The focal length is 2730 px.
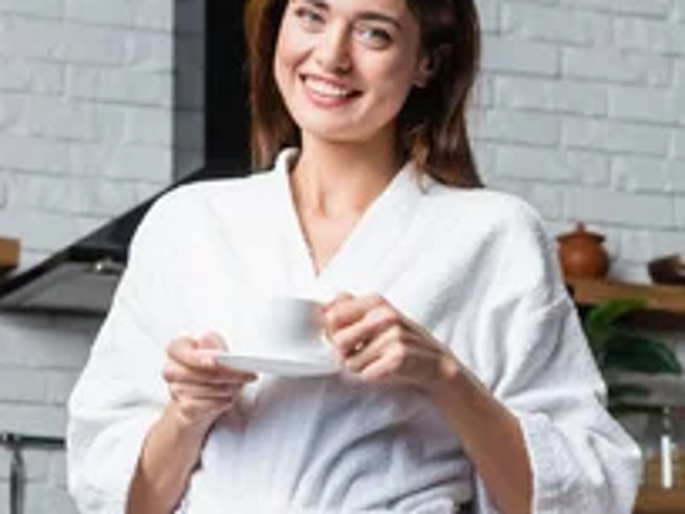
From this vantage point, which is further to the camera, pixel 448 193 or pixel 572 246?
pixel 572 246

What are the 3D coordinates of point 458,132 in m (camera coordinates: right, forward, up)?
(0.09, 2.05, 0.09)

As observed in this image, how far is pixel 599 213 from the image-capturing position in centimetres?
550

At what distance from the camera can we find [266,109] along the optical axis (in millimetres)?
2081

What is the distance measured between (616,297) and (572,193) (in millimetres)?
327

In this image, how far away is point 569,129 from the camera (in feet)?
18.1

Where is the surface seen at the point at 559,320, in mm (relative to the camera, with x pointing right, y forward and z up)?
(158, 1982, -46)

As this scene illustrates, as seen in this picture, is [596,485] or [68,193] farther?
[68,193]

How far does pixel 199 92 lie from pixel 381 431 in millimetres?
2935

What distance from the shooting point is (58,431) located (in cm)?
499

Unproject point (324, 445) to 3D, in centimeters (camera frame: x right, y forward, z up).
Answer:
(-1, 190, -13)

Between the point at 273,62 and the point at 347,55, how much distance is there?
0.13 metres

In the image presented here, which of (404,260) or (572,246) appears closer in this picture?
(404,260)

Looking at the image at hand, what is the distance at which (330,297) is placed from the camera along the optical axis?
6.43 ft

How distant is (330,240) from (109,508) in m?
0.26

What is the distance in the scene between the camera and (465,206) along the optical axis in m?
2.01

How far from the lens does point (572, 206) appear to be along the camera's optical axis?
548 centimetres

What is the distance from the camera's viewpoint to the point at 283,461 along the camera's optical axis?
1.89 metres

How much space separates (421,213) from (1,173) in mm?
3147

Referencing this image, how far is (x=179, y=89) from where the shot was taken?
4941 mm

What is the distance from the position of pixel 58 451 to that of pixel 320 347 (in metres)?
3.27
